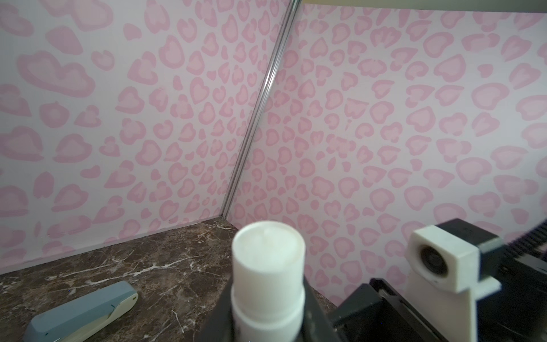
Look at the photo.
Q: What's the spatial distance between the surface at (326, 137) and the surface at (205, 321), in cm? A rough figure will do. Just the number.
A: 74
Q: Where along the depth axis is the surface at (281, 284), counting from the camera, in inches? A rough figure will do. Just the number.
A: 2
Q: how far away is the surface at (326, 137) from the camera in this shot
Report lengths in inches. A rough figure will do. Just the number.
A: 29
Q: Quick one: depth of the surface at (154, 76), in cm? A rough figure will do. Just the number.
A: 50
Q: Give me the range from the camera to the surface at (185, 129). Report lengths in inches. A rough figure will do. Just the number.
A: 24
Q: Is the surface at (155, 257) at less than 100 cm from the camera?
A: Yes.
